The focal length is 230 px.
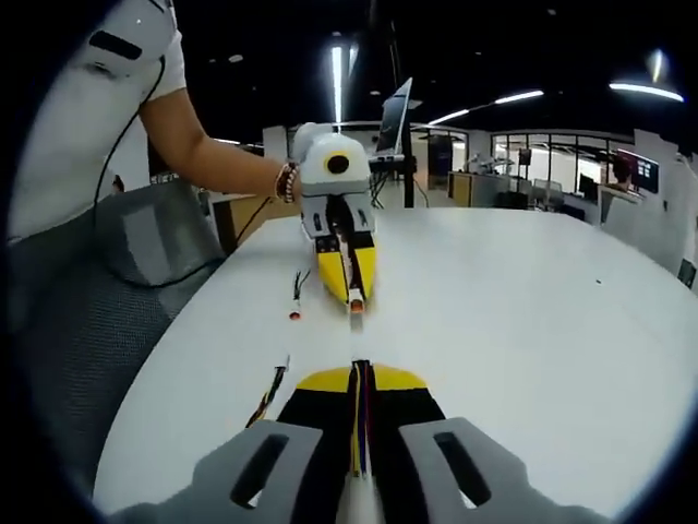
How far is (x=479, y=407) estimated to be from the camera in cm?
11.0

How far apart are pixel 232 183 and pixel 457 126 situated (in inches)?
269.43

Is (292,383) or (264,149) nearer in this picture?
(292,383)

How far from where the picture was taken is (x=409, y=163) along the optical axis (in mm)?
660

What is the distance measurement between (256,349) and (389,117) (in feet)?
2.657

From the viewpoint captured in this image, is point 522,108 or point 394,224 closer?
point 394,224

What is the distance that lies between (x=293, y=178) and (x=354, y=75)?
4.700 metres

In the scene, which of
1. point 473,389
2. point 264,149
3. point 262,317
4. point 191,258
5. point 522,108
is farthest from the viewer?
point 264,149

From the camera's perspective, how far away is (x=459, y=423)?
0.054 meters

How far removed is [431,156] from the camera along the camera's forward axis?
211.61 inches

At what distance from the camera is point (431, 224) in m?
0.489

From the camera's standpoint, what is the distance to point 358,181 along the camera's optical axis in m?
0.241

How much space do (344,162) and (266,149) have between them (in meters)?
6.706

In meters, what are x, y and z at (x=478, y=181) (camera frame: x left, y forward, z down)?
(-2.570, 4.216, -1.813)

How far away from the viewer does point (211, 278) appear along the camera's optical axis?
28.9 cm

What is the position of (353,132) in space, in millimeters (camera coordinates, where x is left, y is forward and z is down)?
(101, 5562, -3662)

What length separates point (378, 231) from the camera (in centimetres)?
44.2

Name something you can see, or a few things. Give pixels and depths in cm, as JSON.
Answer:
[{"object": "white bench", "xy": [524, 317], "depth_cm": 18.1}, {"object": "small plug", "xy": [356, 307], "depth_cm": 19.4}]
